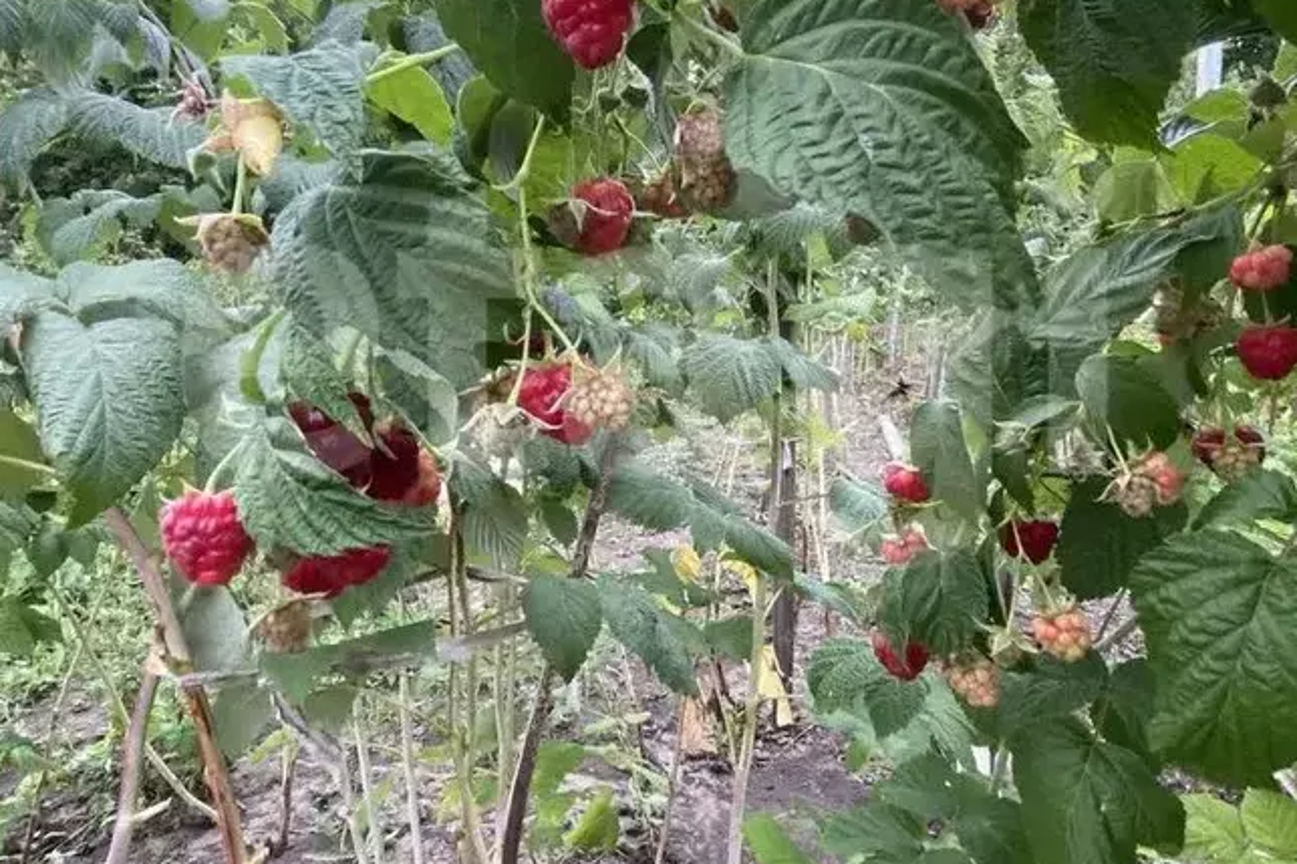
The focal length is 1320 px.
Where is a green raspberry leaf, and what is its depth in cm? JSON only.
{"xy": [883, 117], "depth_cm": 29.4}
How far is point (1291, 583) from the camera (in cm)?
39.1
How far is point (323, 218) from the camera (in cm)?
36.7
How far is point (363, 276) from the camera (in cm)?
36.1
